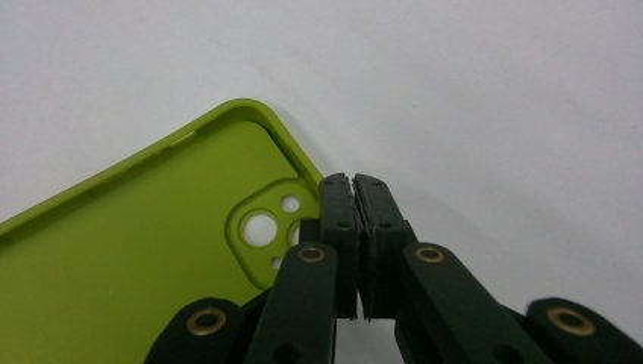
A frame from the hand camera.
**Need depth of the case near x=137, y=251 from the camera. Answer in inches. Answer in JSON.**
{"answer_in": 3.7}

**I want to know how far the spot at x=38, y=160 is from the camera. Answer in inches. Answer in JSON.**
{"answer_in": 5.2}

**Okay, the spot at x=287, y=34 versus the spot at x=149, y=226: which one's closer to the camera? Answer in JSON.**
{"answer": "spot at x=149, y=226"}

